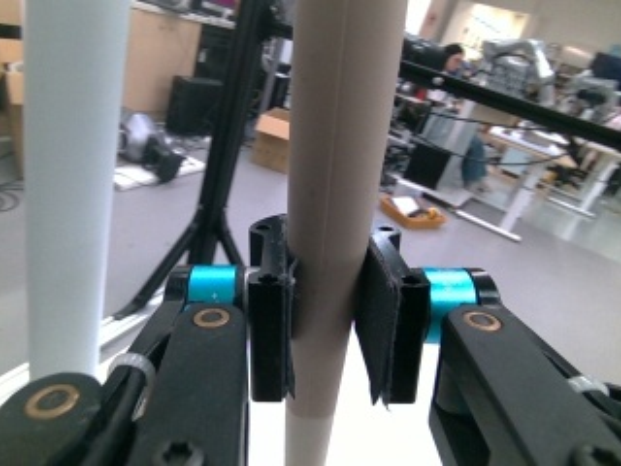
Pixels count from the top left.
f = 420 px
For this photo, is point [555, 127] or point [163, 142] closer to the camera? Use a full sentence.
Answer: Of point [163, 142] and point [555, 127], the one nearer the lens is point [555, 127].
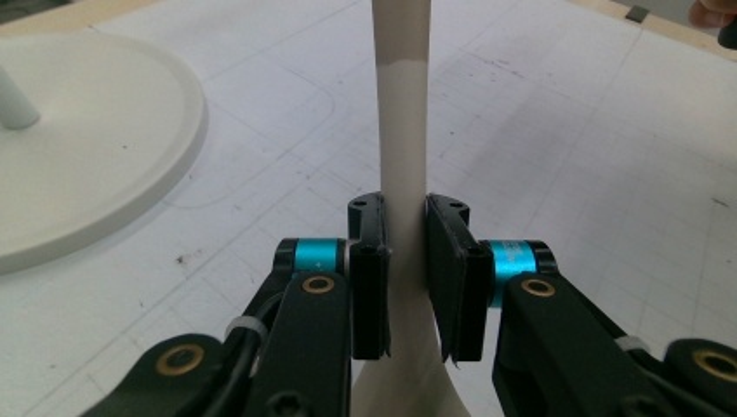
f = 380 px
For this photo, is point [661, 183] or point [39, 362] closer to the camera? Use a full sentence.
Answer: Of point [39, 362] and point [661, 183], the one nearer the lens is point [39, 362].
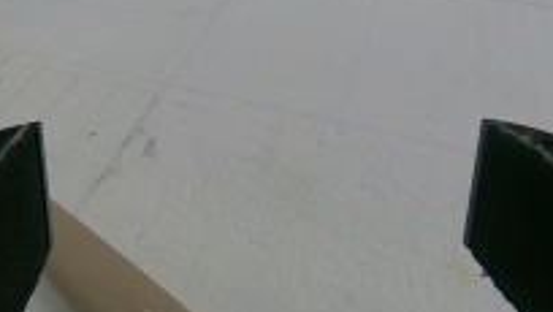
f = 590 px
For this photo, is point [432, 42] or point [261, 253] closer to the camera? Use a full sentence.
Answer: Of point [261, 253] and point [432, 42], the one nearer the lens is point [261, 253].
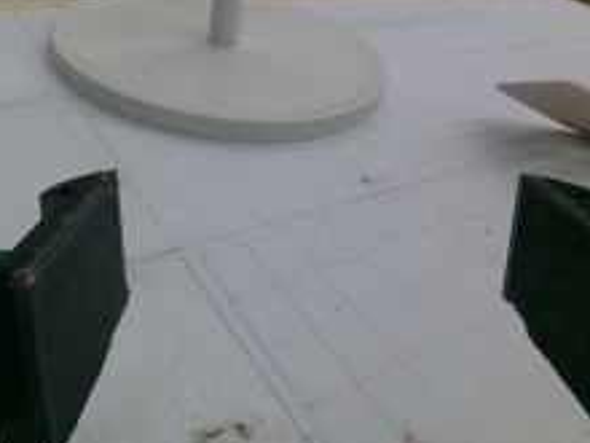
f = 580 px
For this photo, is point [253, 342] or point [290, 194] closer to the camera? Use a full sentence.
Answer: Of point [290, 194] and point [253, 342], the one nearer the lens is point [253, 342].
